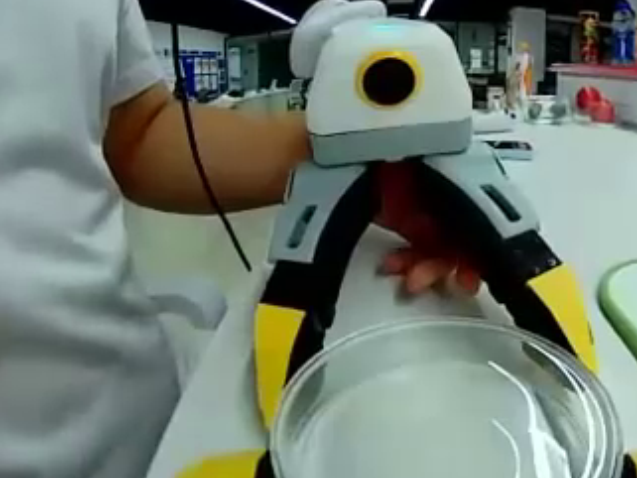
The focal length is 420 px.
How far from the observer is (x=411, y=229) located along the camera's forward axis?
0.228m

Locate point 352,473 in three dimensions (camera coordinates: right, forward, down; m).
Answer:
(0.006, 0.113, 0.069)

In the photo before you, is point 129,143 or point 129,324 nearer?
point 129,324

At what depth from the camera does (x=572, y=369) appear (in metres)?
0.114

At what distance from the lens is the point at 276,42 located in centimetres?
624.5

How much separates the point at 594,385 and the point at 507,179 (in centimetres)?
10.7

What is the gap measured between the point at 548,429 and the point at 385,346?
6.4 centimetres

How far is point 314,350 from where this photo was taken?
15.5 cm

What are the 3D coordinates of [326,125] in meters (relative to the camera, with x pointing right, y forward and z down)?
(0.002, 0.188, -0.051)

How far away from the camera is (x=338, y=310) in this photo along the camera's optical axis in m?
0.213

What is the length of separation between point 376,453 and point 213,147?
0.830 ft

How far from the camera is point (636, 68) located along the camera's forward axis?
2.443 feet

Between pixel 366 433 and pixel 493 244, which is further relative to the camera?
pixel 493 244

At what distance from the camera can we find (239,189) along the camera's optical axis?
31.0cm

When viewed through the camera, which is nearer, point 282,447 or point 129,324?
point 282,447

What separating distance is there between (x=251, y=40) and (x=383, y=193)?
6.974 meters

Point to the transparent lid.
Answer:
(447,447)

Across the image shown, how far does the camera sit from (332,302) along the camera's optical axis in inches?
7.15
